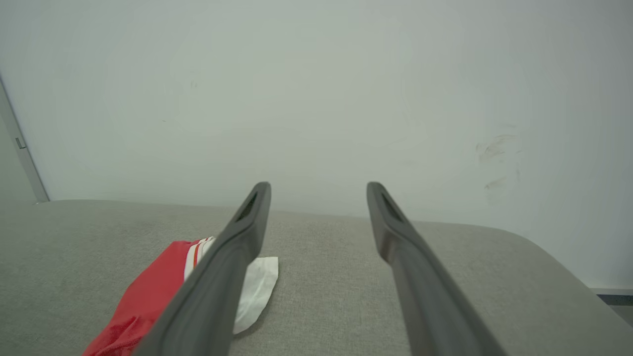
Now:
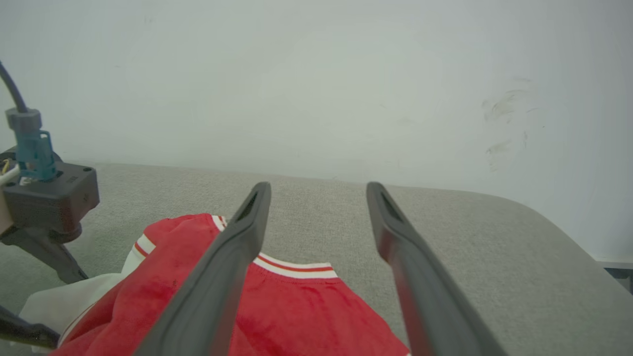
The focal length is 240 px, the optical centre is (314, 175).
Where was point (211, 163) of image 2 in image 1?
[239, 202]
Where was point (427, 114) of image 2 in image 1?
[428, 157]
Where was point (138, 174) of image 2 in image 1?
[186, 213]
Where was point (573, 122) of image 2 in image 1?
[559, 160]
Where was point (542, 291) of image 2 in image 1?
[530, 306]
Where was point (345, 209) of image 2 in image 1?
[363, 242]
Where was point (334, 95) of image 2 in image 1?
[347, 143]
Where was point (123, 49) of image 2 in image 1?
[171, 108]
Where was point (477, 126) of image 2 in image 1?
[473, 166]
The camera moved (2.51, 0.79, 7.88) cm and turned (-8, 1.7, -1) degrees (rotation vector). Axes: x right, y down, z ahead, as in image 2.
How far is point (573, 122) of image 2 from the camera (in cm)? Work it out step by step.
Same point in image 1: (559, 160)
Lens distortion: too large to triangulate
Depth by eye ≈ 47.2 cm
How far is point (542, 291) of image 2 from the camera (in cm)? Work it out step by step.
Same point in image 1: (530, 306)
Lens distortion: too large to triangulate
Depth by eye ≈ 22.3 cm
